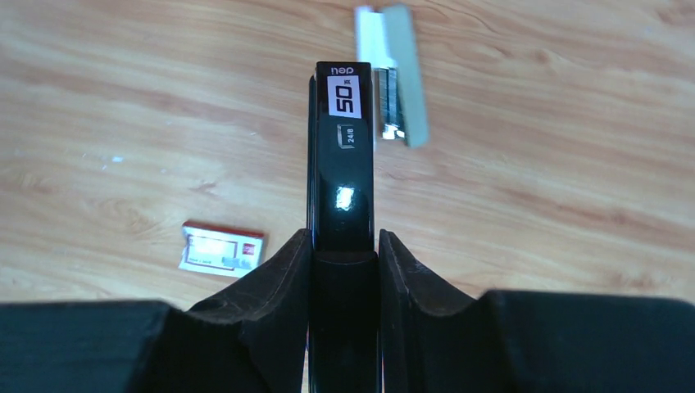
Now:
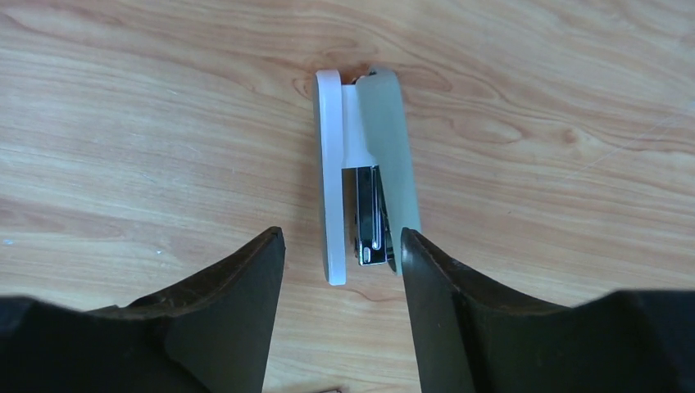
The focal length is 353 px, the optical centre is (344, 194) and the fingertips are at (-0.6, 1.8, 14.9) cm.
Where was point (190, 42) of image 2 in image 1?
out of view
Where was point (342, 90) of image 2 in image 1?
[372, 15]
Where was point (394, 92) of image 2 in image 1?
[406, 17]
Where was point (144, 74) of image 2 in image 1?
[251, 15]
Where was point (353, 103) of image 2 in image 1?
[379, 24]
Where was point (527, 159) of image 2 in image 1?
[509, 74]
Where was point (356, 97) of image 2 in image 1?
[381, 20]
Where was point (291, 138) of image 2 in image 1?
[340, 56]
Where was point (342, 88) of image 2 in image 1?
[373, 14]
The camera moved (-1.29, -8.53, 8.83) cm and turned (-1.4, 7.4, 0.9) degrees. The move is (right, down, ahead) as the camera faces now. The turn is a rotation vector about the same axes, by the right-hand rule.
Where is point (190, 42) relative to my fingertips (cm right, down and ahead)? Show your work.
Same point in image 1: out of view, so can't triangulate
Estimated depth: about 16.2 cm
Right of the camera = (x - centre x) * depth / focal length = (190 - 344) * 16.2 / 353 = -7.1 cm
Down from the camera = (y - centre y) * depth / focal length = (42 - 194) * 16.2 / 353 = -7.0 cm
From the fingertips = (right, down, depth) - fingertips = (-7.1, -7.0, 16.2) - (-0.6, 1.8, 14.9) = (-6.5, -8.8, 1.3) cm
Between the fingers? no
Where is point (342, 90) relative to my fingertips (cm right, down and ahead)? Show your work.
Same point in image 1: (372, 15)
Lens distortion: small
With the camera's turn undone = (372, 15) rotated by (1.4, -7.4, -0.9) degrees = (323, 4)
Parallax in y = 4 - 90 = -86 px
Pixels from centre = 4 - 194 = -190 px
Depth = (focal length * move down - pixels from centre * move ahead) / parallax = (353 * (-8.53) - (-190) * 8.83) / (-86) = (-3011.09 - (-1677.7)) / (-86) = -1333.39 / (-86) = 15.5 cm
Right of the camera = (x - centre x) * depth / focal length = (342 - 344) * 15.5 / 353 = -0.1 cm
Down from the camera = (y - centre y) * depth / focal length = (90 - 194) * 15.5 / 353 = -4.6 cm
From the fingertips = (right, down, depth) - fingertips = (-0.1, -4.6, 15.5) - (-0.6, 1.8, 14.9) = (0.5, -6.4, 0.6) cm
Between the fingers? no
